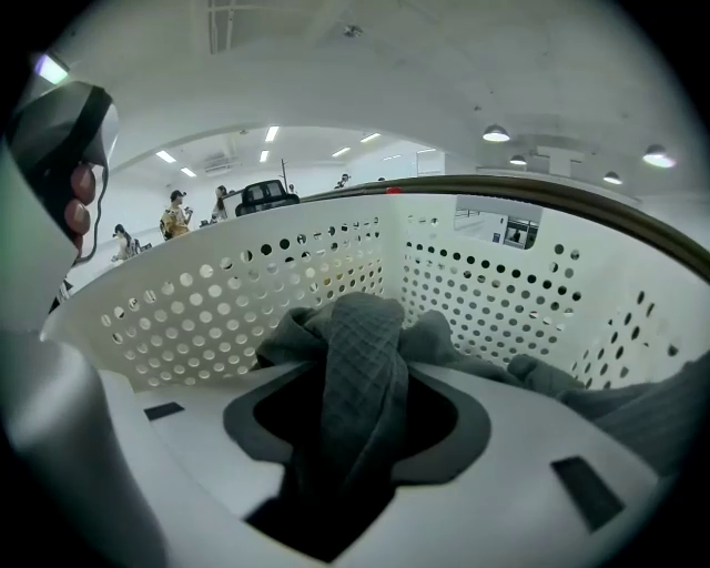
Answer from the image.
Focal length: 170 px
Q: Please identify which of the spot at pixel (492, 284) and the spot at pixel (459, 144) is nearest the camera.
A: the spot at pixel (492, 284)
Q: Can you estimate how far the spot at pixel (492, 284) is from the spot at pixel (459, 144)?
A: 564.7 centimeters
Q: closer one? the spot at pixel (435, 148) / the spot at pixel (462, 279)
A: the spot at pixel (462, 279)
